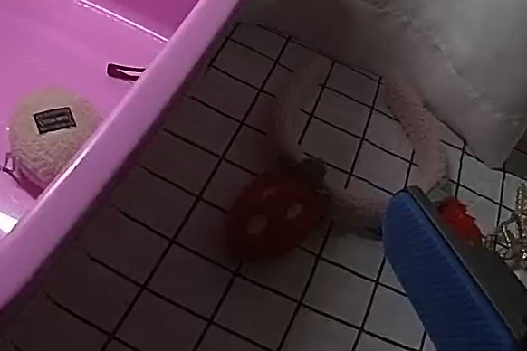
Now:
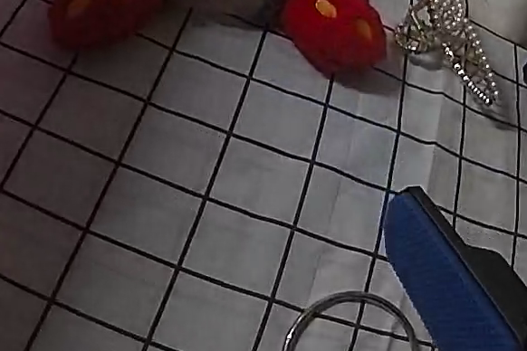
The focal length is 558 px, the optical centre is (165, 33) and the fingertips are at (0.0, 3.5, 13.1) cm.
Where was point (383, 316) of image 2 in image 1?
out of view
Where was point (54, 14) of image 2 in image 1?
[231, 226]
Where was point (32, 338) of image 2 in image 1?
out of view
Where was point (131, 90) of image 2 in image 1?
[287, 292]
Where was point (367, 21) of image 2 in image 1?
[471, 236]
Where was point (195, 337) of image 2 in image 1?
out of view
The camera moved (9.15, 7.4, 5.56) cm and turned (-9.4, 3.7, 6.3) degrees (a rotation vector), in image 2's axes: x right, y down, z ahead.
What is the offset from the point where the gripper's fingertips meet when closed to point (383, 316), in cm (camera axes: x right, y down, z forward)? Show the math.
Match in image 1: out of view, so can't triangulate
Depth by eye ≈ 23.8 cm
Right of the camera ≈ 11.0 cm
Down from the camera ≈ 14.2 cm
From the fingertips = (right, down, depth) - fingertips = (11.0, 14.2, 23.8) - (0.0, 3.5, 13.1) = (11.0, 10.7, 10.7) cm
Would the fingertips close on that exact spot? no
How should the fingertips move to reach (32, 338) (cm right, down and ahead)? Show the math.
Match in image 1: out of view, so can't triangulate
Depth by eye ≈ 21.7 cm
Right of the camera ≈ -5.9 cm
Down from the camera ≈ 13.7 cm
From the fingertips = (right, down, depth) - fingertips = (-5.9, 13.7, 21.7) - (0.0, 3.5, 13.1) = (-5.9, 10.2, 8.6) cm
Would the fingertips close on that exact spot? no
